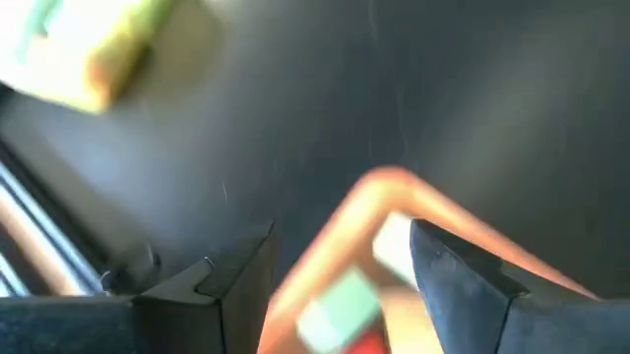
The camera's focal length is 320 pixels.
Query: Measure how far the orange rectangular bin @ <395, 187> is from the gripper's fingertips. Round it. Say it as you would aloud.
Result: eleven centimetres
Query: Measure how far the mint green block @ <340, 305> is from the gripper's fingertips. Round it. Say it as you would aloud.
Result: twelve centimetres
